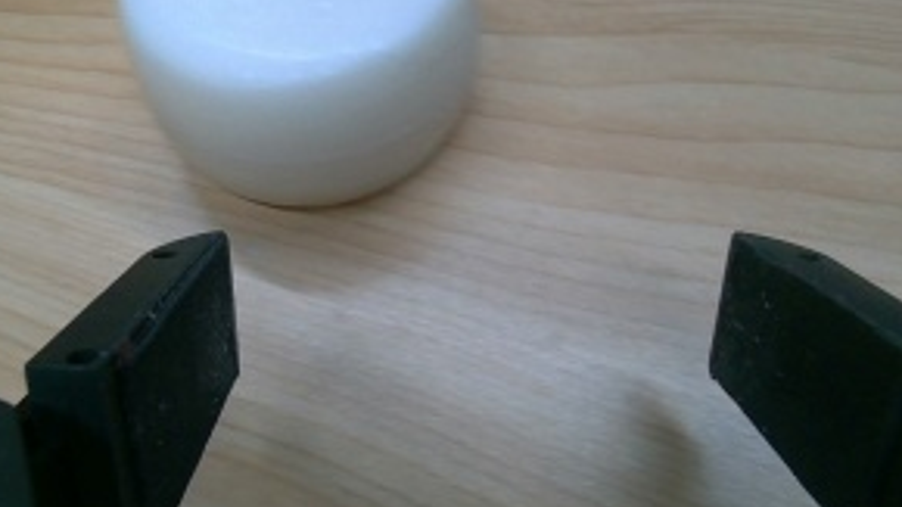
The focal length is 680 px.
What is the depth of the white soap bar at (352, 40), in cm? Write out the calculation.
Actual span: about 6.0 cm
Edges: (129, 40), (474, 40)
Apparent span = 474 - 129 = 345 px
Depth = focal length * actual span / apparent span = 680 * 6.0 / 345 = 11.8 cm
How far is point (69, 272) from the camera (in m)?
0.129
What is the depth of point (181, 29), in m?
0.111
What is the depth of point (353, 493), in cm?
10.8
